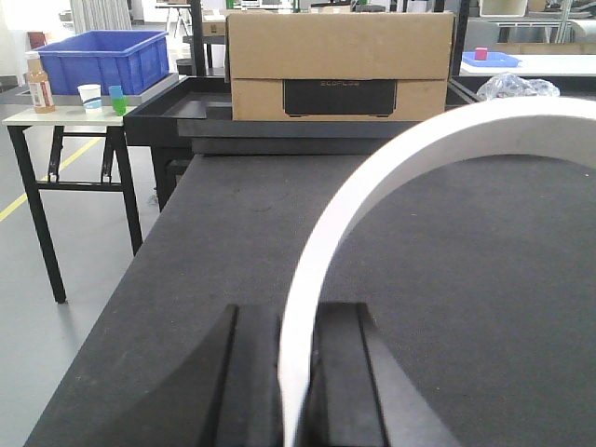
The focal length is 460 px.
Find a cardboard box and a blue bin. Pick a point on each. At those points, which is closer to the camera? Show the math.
Cardboard box: pixel (303, 67), depth: about 96.9 cm
Blue bin: pixel (128, 60), depth: about 154.4 cm
Compare the depths: 96.9 < 154.4
Closer to the camera: cardboard box
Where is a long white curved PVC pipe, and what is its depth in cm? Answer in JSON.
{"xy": [555, 128], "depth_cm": 11.9}
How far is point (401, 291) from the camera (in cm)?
58.6
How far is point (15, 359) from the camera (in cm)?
151.1
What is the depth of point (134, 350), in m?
0.502
